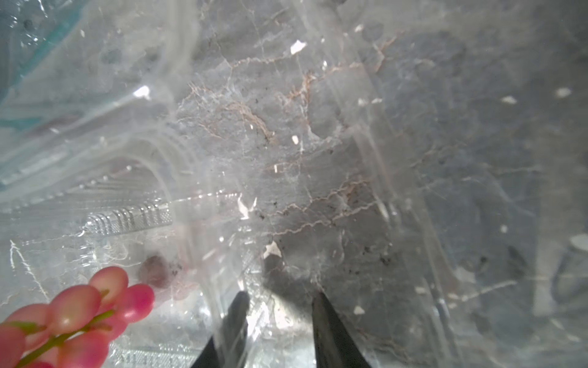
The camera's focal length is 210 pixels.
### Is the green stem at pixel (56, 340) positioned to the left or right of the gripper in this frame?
left

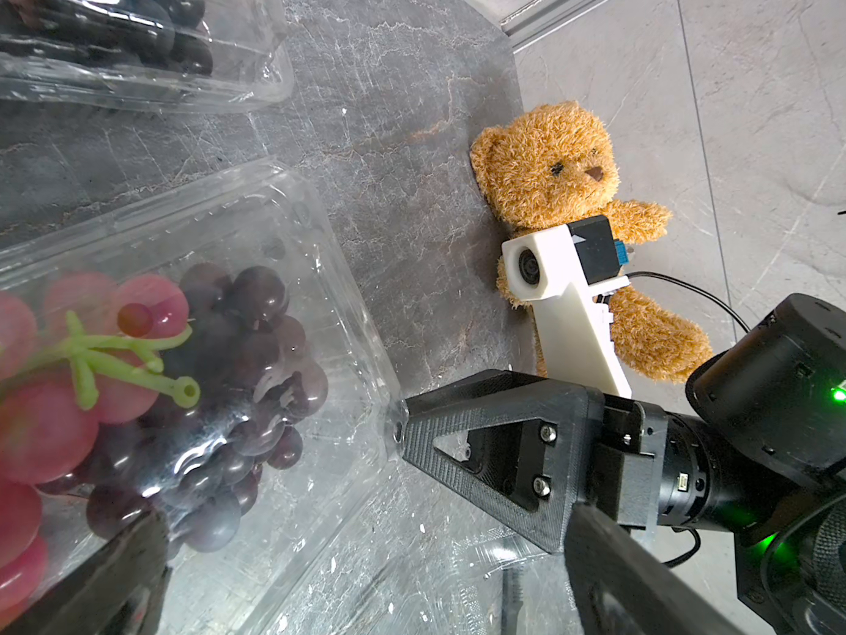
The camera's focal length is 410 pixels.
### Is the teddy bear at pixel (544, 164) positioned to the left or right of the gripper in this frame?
right

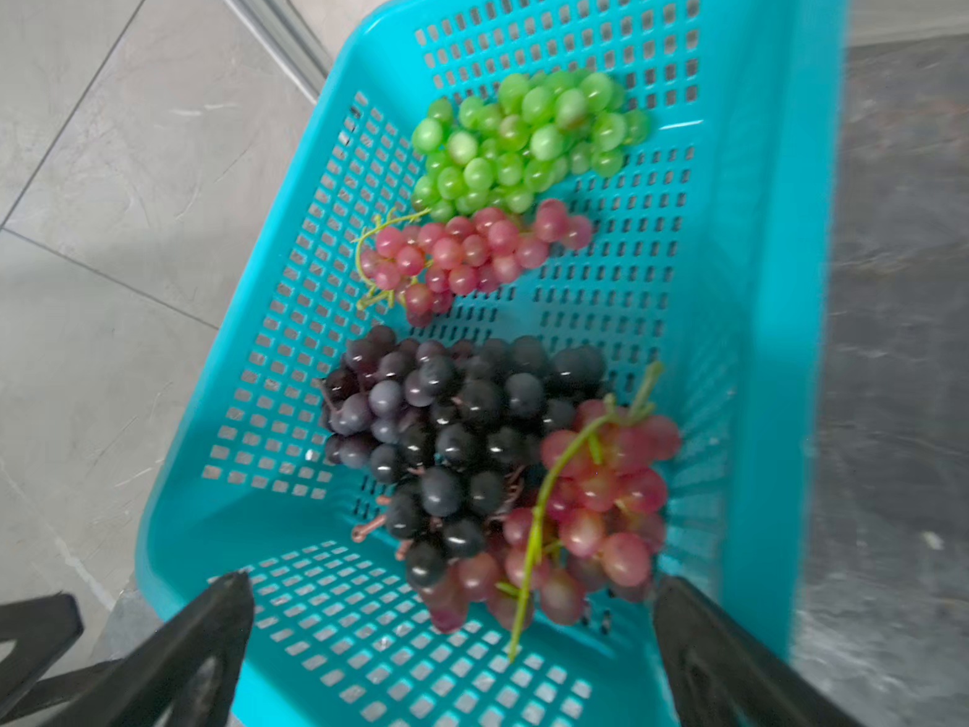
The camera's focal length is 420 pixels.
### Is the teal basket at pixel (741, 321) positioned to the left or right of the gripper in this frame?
right

